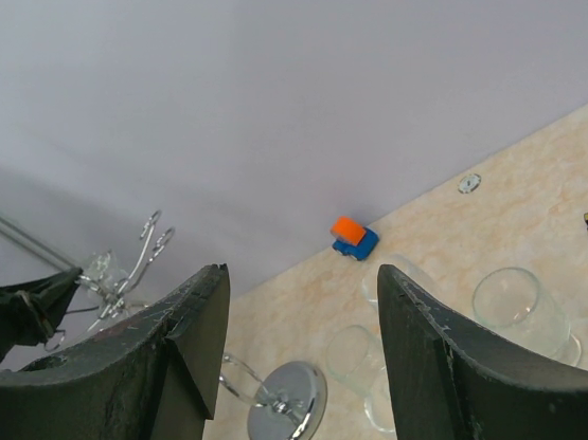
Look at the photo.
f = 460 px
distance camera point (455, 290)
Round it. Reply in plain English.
It's about 25 inches away.
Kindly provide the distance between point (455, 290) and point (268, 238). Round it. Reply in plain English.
Roughly 17 inches in a straight line.
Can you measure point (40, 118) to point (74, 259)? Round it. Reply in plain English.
Somewhere around 14 inches.
